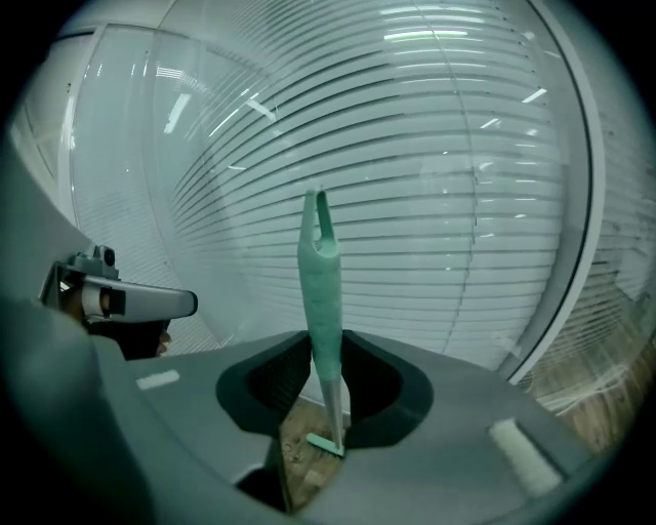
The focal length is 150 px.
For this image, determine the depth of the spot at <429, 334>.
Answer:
about 21 cm
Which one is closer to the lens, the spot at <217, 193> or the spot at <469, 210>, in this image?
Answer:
the spot at <469, 210>
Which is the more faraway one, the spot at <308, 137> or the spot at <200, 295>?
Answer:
the spot at <200, 295>
